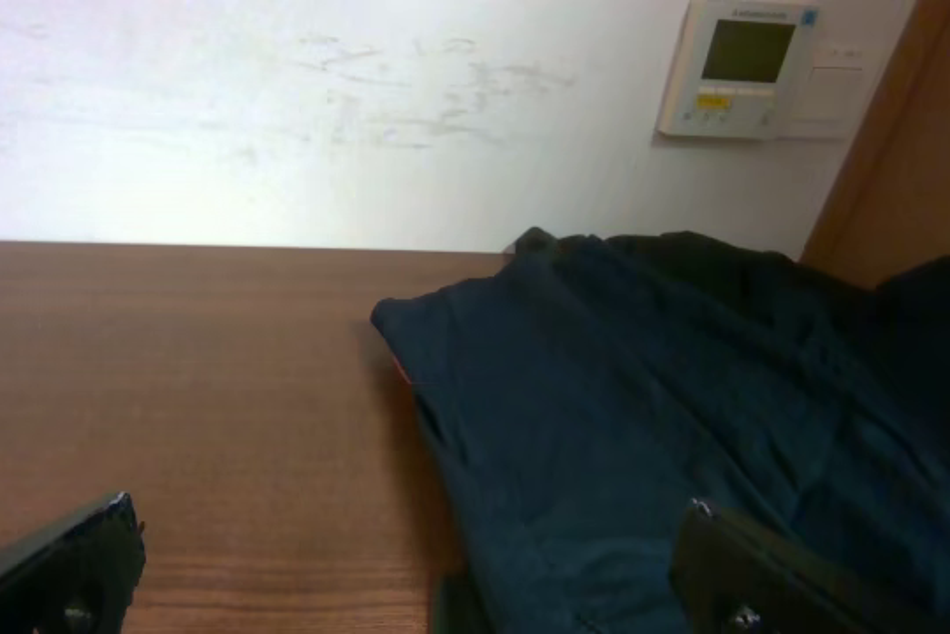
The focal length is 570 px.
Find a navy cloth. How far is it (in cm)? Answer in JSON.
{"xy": [628, 390], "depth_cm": 36.9}
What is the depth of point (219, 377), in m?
0.412
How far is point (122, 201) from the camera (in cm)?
58.0
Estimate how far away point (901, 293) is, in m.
0.463
